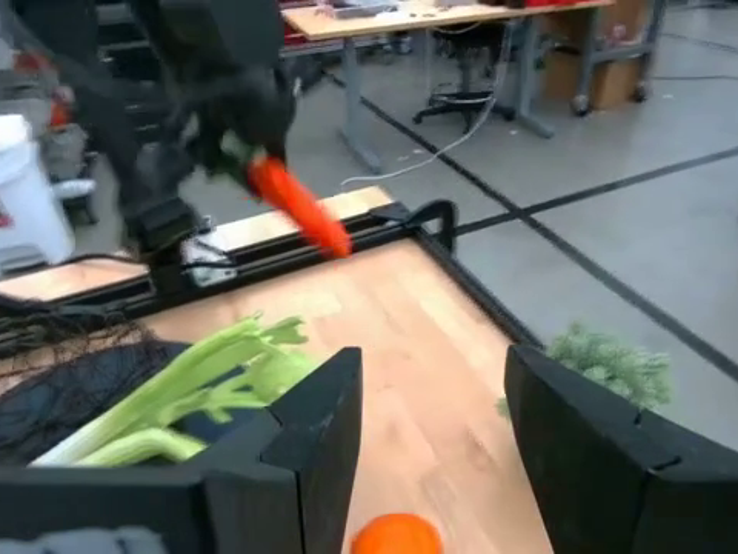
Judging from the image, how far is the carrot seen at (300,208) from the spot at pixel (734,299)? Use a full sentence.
Measured in 3D, the distance from the carrot seen at (300,208) to the spot at pixel (734,299) is 80.6 inches.
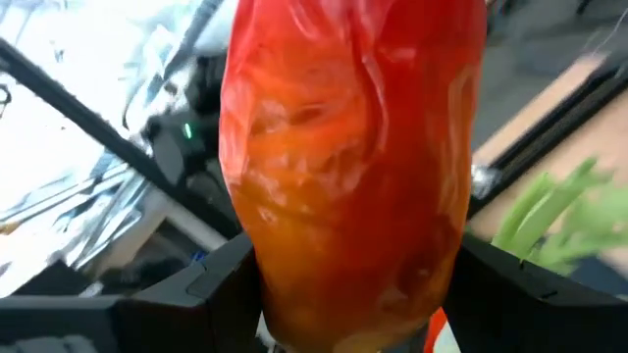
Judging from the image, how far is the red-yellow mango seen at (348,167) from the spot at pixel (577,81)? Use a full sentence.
Measured in 3D, the distance from the red-yellow mango seen at (348,167) to the spot at pixel (577,81) is 30.1 inches.
